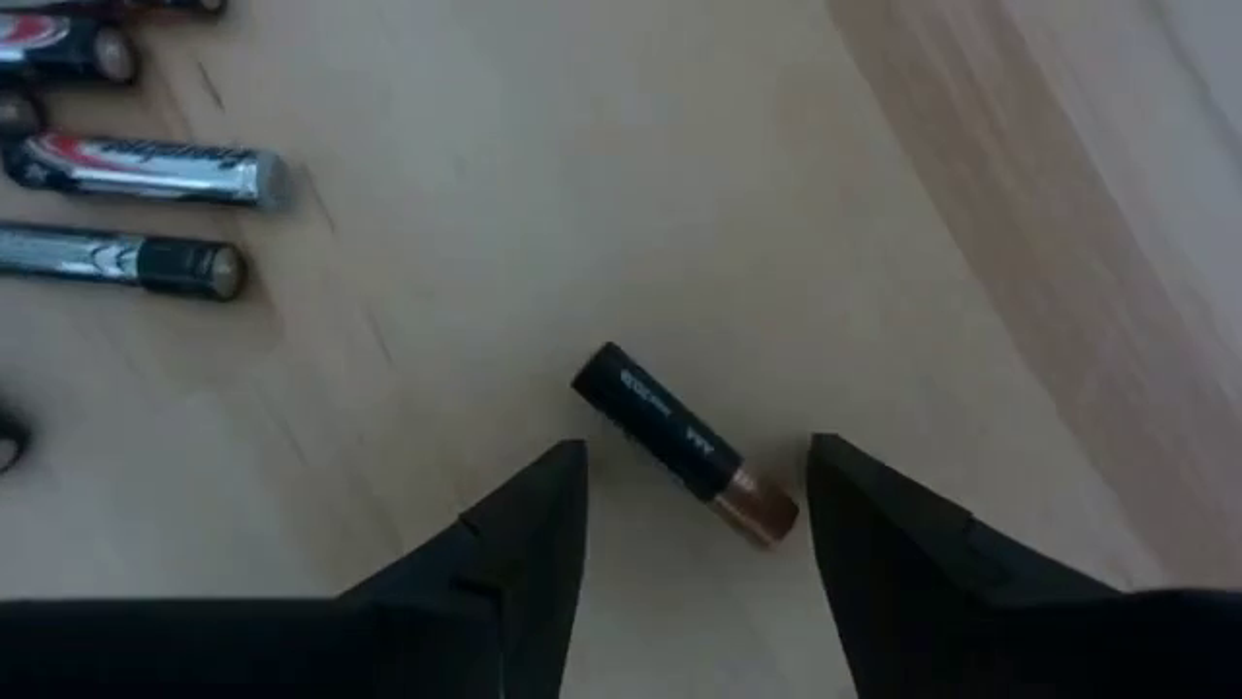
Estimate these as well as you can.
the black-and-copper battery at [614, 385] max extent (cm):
4.4
